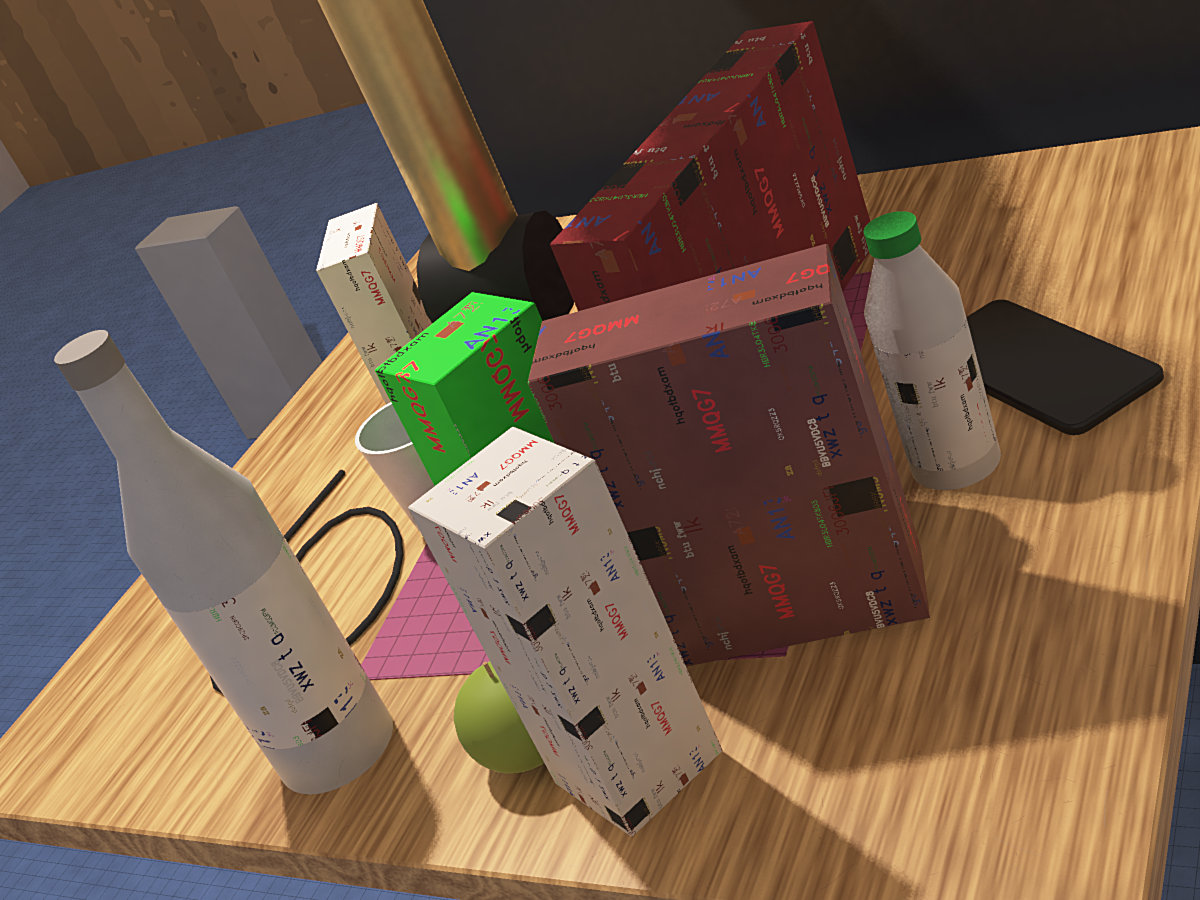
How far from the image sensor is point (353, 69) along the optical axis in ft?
3.23

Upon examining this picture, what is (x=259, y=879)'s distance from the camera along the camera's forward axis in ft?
6.17

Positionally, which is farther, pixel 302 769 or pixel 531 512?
pixel 302 769

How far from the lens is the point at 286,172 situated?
162.48 inches

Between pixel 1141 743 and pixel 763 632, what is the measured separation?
0.21 m

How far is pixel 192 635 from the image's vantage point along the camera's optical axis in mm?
828

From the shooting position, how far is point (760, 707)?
2.686 feet

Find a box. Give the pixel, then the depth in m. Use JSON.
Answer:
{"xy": [740, 455], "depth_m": 0.773}

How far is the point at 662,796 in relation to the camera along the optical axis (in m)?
0.78

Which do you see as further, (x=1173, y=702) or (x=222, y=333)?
(x=222, y=333)

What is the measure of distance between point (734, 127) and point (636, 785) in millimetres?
462

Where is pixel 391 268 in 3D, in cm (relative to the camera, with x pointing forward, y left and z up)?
(112.3, 15.7, 13.7)

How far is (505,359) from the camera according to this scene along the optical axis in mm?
950

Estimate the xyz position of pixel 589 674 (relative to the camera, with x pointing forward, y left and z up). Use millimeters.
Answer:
(728, 5, -109)

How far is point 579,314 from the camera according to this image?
0.80m

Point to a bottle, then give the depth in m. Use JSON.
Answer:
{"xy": [927, 359], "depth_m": 0.859}

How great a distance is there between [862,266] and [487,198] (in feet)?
1.04

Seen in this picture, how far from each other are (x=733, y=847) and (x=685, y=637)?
140 mm
